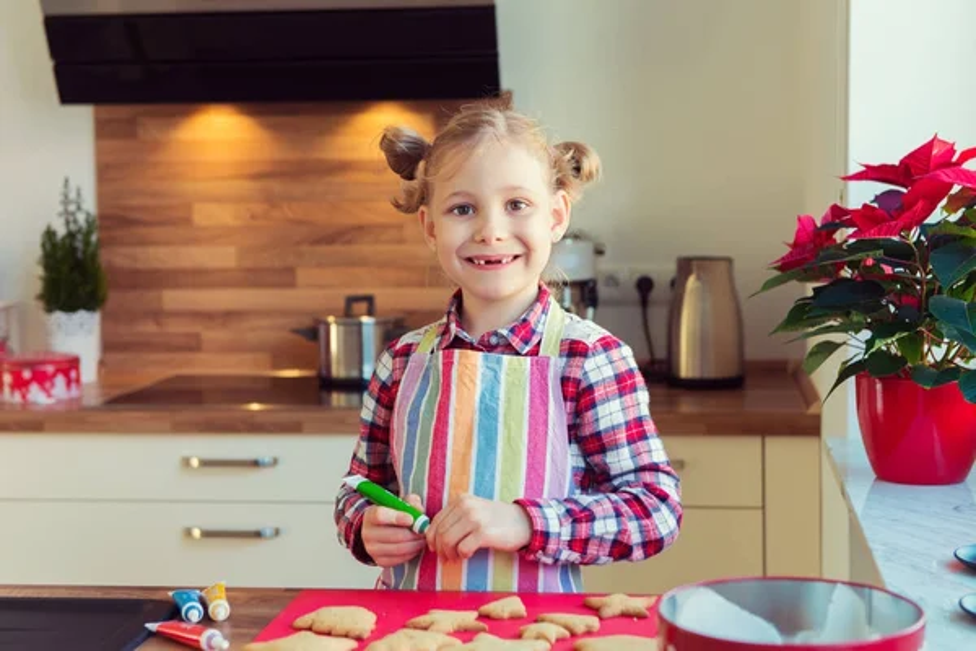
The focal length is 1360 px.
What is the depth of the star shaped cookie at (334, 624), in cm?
105.5
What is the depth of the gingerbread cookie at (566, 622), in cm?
103.1
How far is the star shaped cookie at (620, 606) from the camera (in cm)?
107.7
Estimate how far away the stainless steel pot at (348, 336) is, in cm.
280.5
